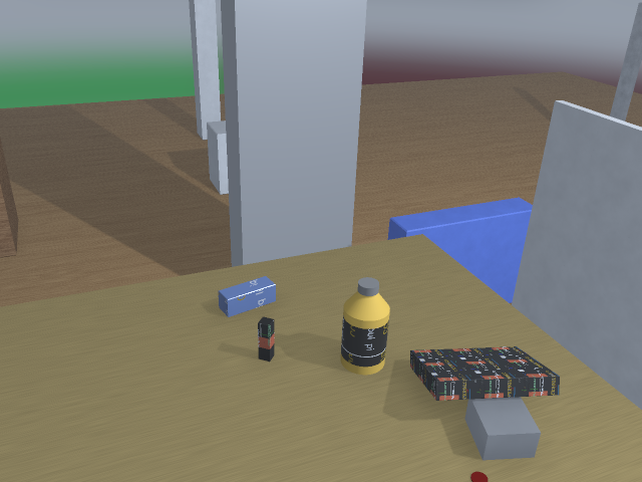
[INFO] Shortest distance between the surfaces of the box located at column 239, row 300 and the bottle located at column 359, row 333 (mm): 177 mm
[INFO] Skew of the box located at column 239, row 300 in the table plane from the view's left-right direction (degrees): 35°
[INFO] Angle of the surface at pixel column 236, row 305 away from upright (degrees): 0°
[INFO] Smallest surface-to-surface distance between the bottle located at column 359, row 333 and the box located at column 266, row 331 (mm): 101 mm
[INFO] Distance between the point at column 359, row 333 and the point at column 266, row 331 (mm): 137 mm
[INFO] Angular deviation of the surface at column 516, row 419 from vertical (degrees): 90°
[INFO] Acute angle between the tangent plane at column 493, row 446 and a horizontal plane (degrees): 90°
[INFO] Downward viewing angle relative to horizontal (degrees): 27°
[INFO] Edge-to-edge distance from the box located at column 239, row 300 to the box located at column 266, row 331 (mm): 112 mm
